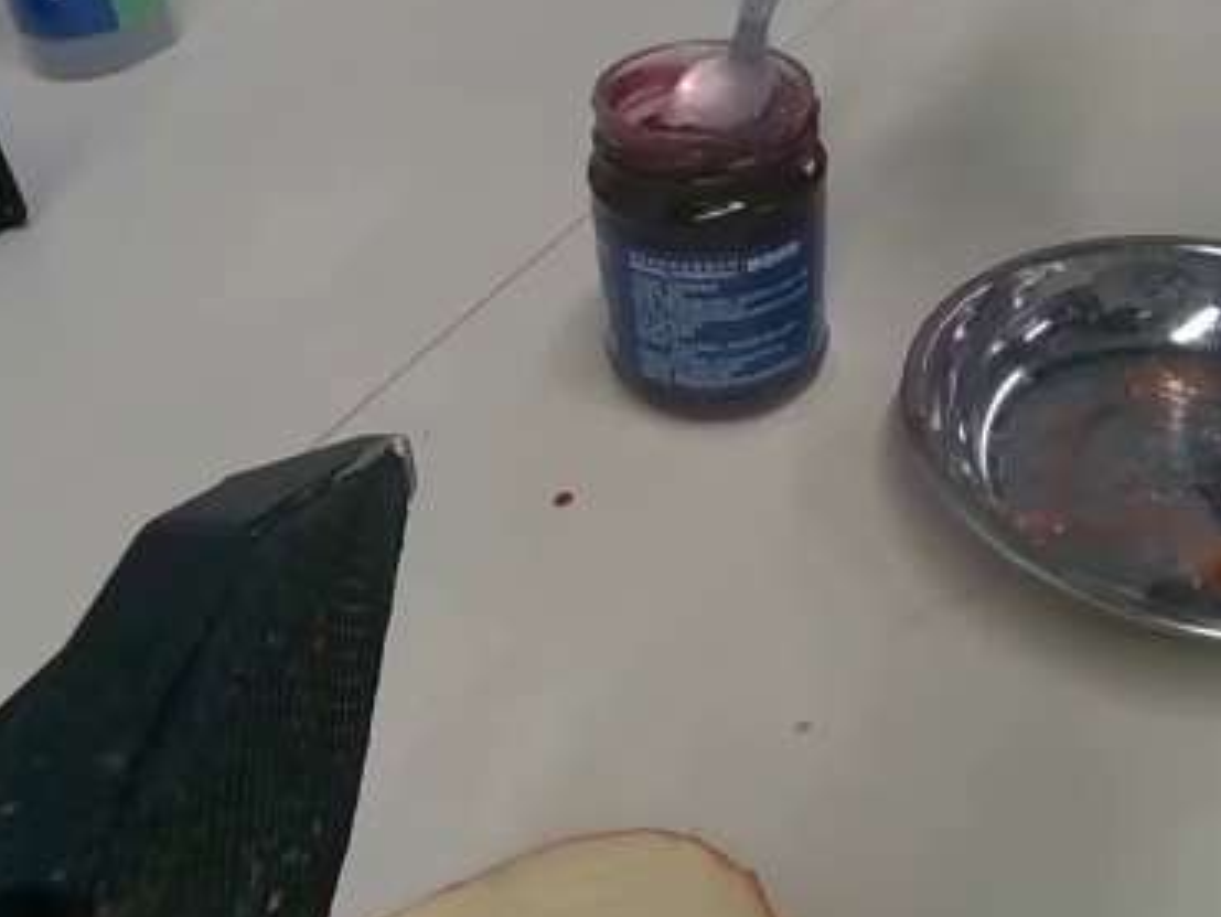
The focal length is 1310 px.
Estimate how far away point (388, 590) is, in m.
0.098
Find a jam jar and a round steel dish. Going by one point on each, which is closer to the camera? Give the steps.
Jam jar: pixel (706, 216), depth ≈ 28.8 cm
Round steel dish: pixel (1120, 402), depth ≈ 31.9 cm
Comparison: 28.8 < 31.9
Answer: jam jar
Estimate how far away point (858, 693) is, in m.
0.256
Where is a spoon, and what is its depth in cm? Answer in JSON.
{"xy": [729, 87], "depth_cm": 29.6}
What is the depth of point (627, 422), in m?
0.325
